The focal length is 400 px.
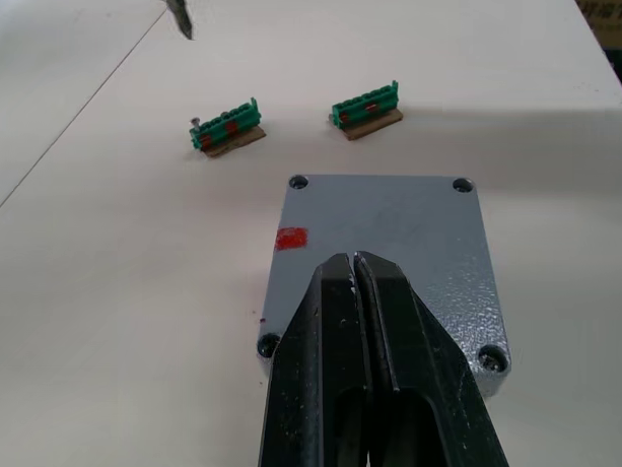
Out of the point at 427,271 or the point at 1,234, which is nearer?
the point at 427,271

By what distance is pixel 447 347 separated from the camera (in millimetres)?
66

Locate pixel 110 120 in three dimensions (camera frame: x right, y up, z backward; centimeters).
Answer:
(-14.8, 8.4, -29.4)

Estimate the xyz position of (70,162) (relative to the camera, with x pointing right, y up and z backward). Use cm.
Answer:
(-16.2, 4.7, -26.7)

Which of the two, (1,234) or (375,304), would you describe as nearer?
(375,304)

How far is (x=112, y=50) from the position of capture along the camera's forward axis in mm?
362

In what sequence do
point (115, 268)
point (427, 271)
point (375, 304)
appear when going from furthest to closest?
1. point (115, 268)
2. point (427, 271)
3. point (375, 304)

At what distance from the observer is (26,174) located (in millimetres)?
264

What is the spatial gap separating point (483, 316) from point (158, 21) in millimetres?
412

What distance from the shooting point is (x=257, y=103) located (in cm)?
29.2

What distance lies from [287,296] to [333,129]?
6.64 inches

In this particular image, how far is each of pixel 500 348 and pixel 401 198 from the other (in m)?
0.059

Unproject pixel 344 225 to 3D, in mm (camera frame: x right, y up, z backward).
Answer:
(11, 3, -137)

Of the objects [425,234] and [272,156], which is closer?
[425,234]

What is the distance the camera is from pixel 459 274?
122mm

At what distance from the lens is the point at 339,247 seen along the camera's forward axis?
0.132 metres

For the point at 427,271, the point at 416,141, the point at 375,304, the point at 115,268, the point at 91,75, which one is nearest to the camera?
the point at 375,304

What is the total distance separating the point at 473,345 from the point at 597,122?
0.223 meters

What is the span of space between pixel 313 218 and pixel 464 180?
0.191ft

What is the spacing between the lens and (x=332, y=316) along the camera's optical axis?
0.069 meters

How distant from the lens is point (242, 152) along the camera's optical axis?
0.260 m

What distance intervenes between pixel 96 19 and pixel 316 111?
0.935 ft

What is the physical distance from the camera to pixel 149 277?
0.673 ft
